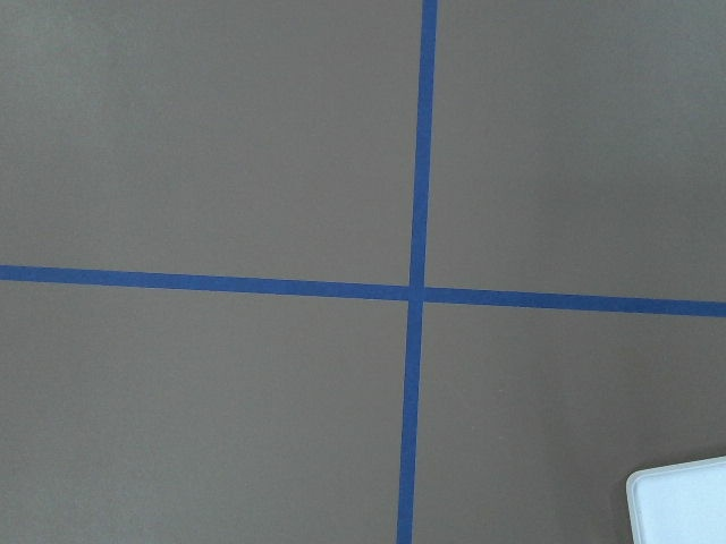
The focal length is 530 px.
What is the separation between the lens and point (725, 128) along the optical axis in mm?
356

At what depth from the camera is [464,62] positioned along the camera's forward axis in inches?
14.11

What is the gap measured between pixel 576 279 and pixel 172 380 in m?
0.279

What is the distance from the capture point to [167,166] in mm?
358

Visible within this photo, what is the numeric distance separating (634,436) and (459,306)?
5.70 inches

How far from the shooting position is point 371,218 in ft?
1.168

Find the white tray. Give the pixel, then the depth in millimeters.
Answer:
(681, 503), 347 millimeters

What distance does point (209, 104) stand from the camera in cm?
35.9

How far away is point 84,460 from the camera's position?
0.353 m

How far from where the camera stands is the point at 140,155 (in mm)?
358

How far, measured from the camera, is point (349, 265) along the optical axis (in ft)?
1.166

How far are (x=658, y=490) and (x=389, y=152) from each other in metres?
0.287

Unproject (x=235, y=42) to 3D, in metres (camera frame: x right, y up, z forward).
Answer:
(-0.087, 0.159, 0.360)

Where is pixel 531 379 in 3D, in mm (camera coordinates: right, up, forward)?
(112, -70, 352)

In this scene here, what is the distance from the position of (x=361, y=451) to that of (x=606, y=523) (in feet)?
0.556
